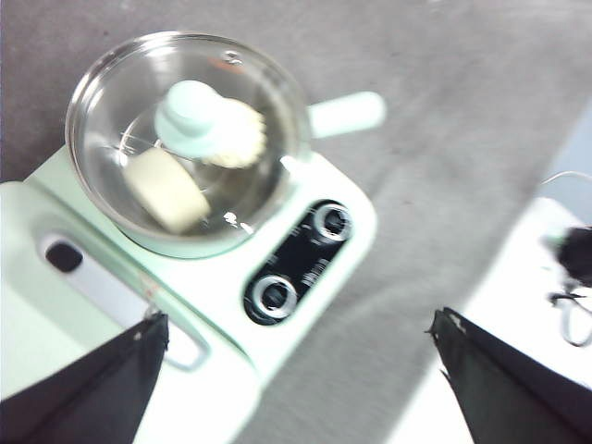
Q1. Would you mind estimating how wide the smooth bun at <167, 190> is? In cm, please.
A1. 3.8 centimeters.

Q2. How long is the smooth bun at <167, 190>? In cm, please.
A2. 6.4 centimeters.

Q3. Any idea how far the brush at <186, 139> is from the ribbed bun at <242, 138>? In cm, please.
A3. 6.3 centimeters.

